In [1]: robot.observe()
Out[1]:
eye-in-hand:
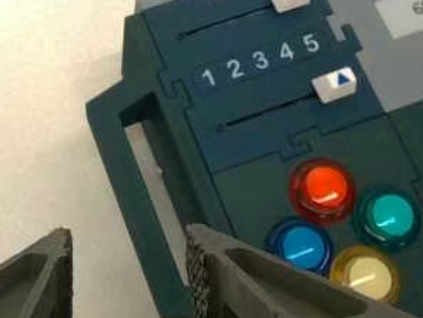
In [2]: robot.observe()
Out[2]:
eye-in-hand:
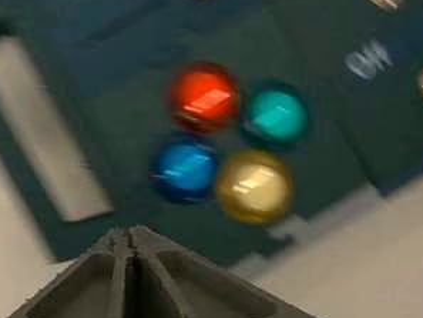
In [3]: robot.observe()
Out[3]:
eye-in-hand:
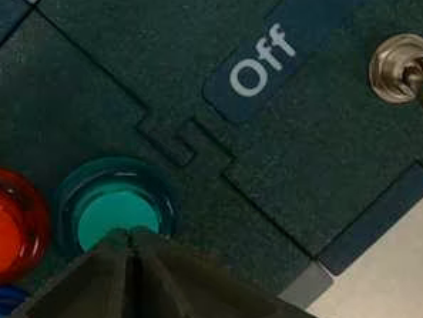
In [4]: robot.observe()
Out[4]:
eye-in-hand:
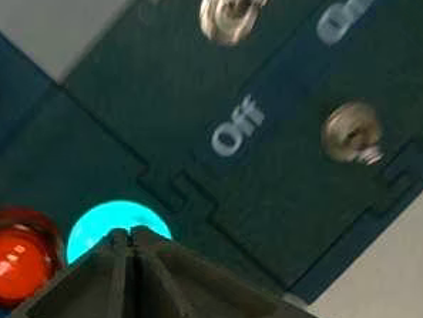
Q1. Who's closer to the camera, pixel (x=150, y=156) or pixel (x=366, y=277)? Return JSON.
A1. {"value": "pixel (x=150, y=156)"}

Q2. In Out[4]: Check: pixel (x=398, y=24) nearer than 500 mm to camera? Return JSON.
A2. {"value": true}

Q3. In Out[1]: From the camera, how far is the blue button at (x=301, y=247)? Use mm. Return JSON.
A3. {"value_mm": 307}

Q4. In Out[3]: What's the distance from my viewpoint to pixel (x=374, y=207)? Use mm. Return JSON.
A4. {"value_mm": 175}

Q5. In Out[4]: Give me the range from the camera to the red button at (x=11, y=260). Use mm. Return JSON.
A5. {"value_mm": 176}

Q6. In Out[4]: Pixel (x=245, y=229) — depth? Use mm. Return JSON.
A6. {"value_mm": 201}

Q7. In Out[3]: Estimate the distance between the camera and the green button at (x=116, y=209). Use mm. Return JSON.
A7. {"value_mm": 147}

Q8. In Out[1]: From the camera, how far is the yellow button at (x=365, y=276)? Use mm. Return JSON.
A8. {"value_mm": 310}

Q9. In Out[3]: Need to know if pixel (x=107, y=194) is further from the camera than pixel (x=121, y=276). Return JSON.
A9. {"value": true}

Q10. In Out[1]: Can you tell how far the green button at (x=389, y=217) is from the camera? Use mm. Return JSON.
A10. {"value_mm": 318}

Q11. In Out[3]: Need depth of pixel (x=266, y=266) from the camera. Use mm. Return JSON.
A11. {"value_mm": 172}

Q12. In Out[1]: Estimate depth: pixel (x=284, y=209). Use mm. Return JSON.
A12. {"value_mm": 320}

